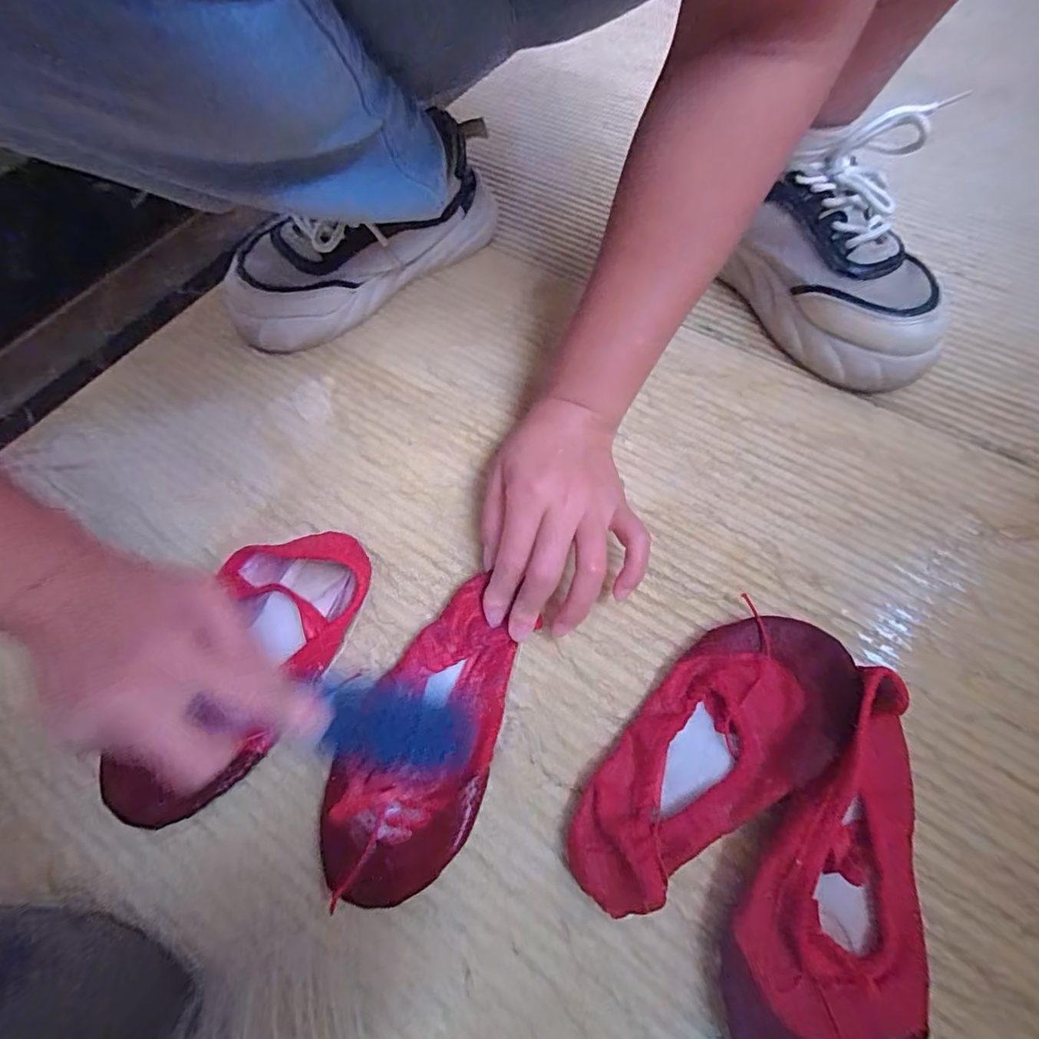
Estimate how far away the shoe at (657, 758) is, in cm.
25.6
